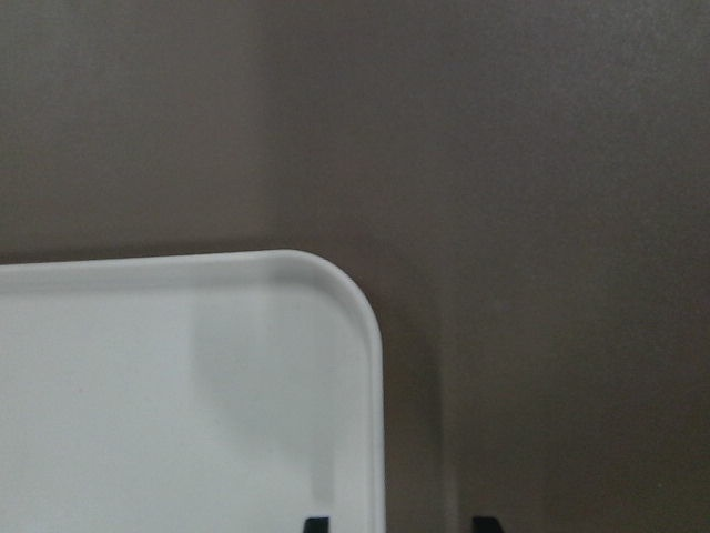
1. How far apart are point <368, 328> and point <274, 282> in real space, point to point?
4 cm.
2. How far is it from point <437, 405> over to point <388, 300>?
4 cm.
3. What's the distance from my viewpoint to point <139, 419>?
19 cm.
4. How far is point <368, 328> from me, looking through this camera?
17 cm.
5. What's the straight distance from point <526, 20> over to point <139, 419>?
20 cm.
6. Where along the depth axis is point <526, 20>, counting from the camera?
17 cm.
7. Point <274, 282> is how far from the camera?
18 cm.
